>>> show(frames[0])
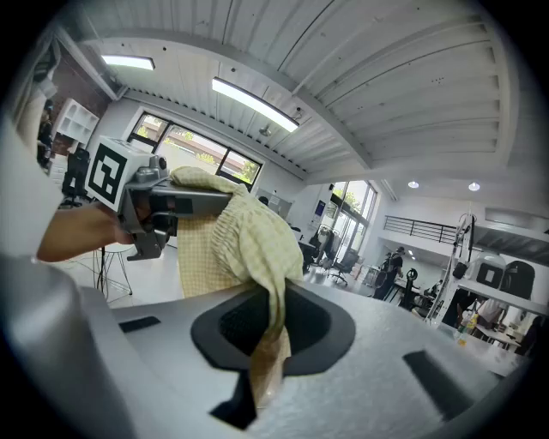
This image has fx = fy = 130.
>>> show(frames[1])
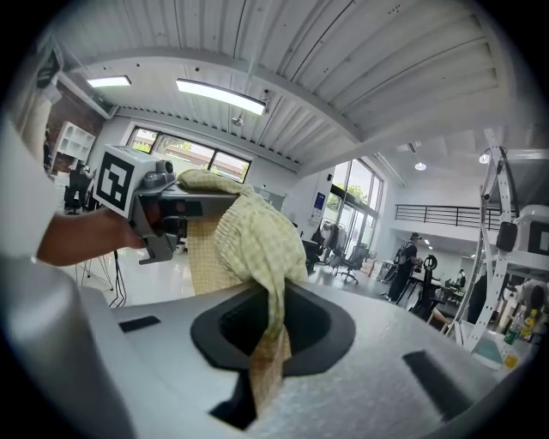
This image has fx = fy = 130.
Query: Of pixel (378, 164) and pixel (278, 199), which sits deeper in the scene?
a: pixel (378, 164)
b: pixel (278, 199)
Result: a
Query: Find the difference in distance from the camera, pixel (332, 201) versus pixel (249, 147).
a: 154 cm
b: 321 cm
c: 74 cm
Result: a
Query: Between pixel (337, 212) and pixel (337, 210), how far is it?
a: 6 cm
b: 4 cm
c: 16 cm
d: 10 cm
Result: a
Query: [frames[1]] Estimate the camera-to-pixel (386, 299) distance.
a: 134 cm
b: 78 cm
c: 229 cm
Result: c
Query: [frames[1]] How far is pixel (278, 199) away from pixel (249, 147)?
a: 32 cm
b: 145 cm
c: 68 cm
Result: b
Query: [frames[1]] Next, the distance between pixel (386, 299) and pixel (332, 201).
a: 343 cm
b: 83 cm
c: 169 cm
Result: a
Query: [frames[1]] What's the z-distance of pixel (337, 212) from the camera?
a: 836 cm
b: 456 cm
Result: b
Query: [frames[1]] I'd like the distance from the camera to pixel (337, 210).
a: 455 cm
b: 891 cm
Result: a
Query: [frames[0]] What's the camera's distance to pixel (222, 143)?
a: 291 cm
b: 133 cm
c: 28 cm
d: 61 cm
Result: a
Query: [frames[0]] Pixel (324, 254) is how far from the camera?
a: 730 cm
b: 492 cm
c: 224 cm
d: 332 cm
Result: b
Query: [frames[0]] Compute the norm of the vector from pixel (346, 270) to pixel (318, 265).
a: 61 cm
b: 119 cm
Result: b
